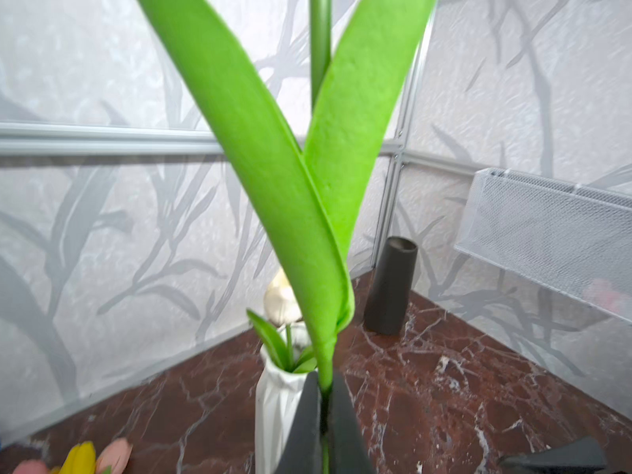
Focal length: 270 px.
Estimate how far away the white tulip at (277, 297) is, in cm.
19.8
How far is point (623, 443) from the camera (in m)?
0.475
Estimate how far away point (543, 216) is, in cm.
58.6
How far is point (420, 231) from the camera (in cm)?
83.8
